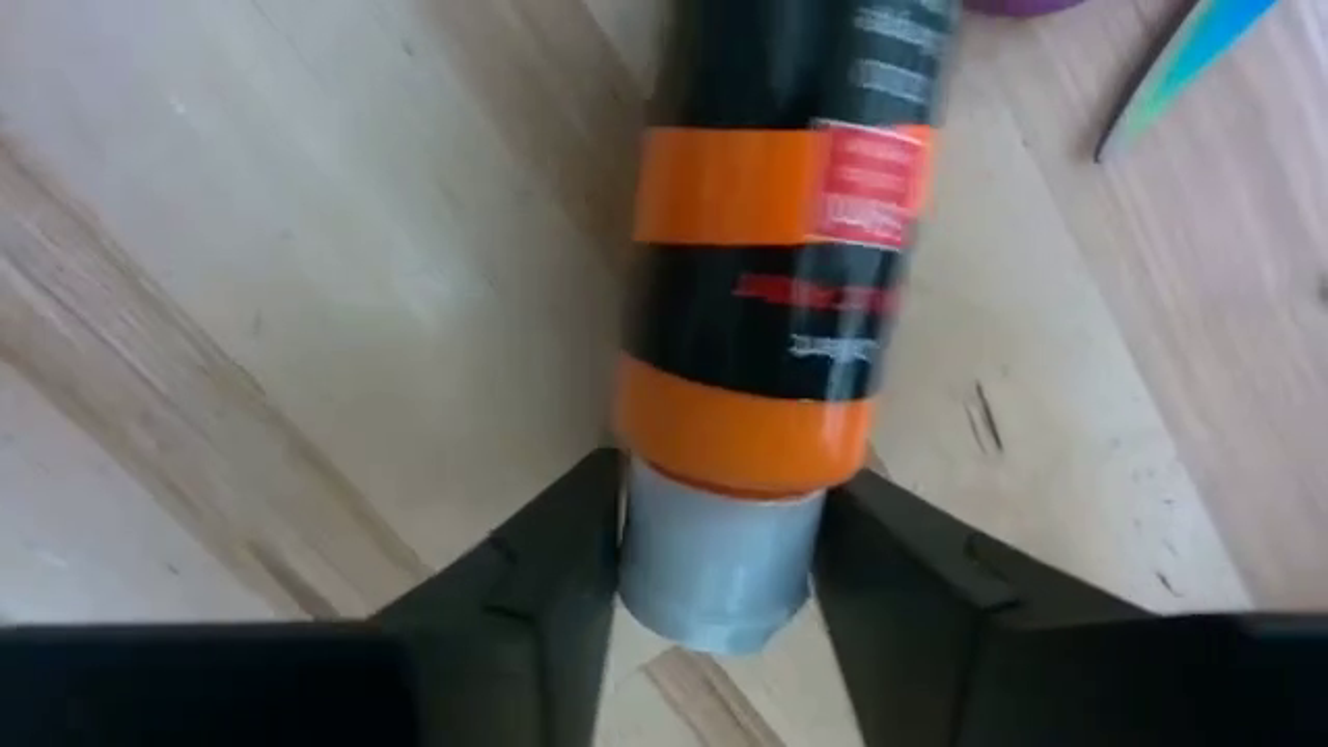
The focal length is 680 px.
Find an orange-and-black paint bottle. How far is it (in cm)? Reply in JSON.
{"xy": [785, 167], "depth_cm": 7.0}
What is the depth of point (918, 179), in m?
0.075
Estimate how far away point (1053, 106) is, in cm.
10.3
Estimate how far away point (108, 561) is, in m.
0.110
